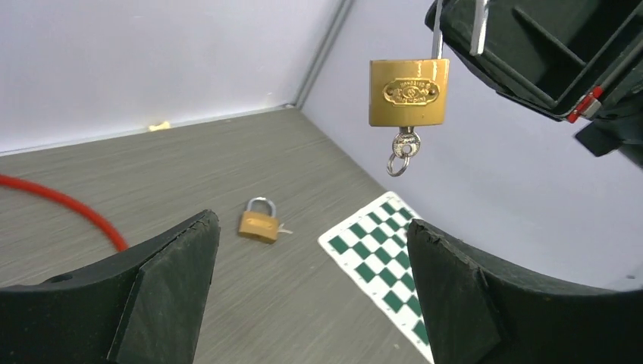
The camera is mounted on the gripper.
From the camera, how far is pixel <12, 151>?
Answer:
~508 millimetres.
distance camera pixel <7, 190>
Answer:
~453 millimetres.
Give the depth of pixel <120, 49> relative to the camera.
Answer:
~527 millimetres.
Tell me the distance from the camera to pixel <89, 312>.
Answer:
~62 millimetres.
Quick one: depth of pixel <372, 343>?
Answer:
~541 millimetres.
Which sits in front relative to the camera, pixel <111, 321> or pixel <54, 152>?
Answer:
Pixel <111, 321>.
Find the real distance, not the image one, between pixel <111, 321> and pixel <54, 152>.
Answer:
~606 millimetres.
Could you tell me how far apart pixel <12, 151> and pixel <372, 343> really are?
Answer:
~651 millimetres.
